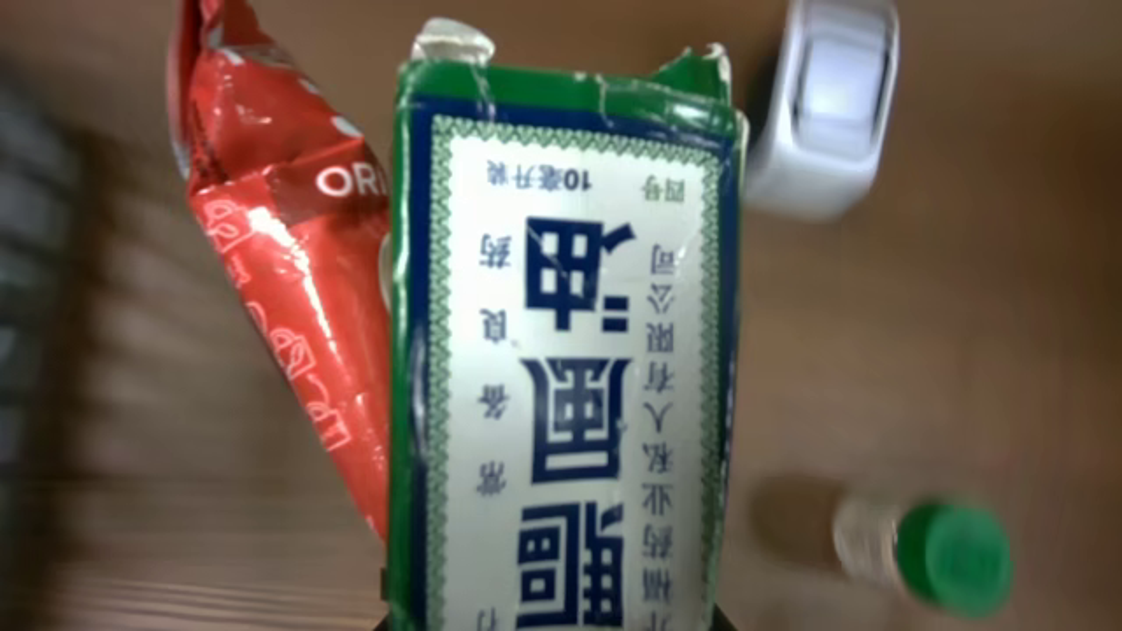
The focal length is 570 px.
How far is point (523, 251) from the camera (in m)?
0.06
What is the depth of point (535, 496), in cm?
6.1
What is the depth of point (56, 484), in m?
0.31
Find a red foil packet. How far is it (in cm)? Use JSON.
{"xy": [286, 176], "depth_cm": 7.4}
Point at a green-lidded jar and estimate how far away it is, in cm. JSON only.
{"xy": [924, 549], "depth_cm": 33.4}
